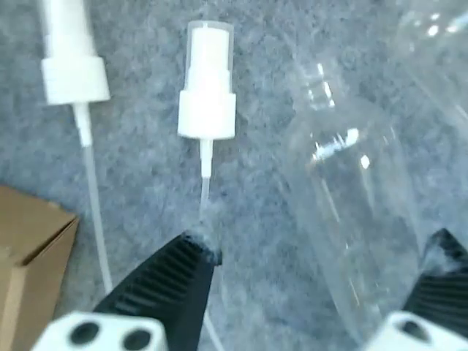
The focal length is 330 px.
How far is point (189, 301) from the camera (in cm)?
9.1
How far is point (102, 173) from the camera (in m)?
0.153
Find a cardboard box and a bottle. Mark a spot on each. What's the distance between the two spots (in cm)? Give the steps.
Cardboard box: pixel (38, 230), depth ≈ 13.6 cm
Bottle: pixel (348, 197), depth ≈ 14.7 cm
Gap in the image plane ≈ 13.2 cm
Depth gap = 14.7 - 13.6 = 1.1 cm
Straight-line distance = √(gap in the image plane² + depth gap²) = √(13.2² + 1.1²) = 13.2 cm
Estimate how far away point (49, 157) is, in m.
0.153
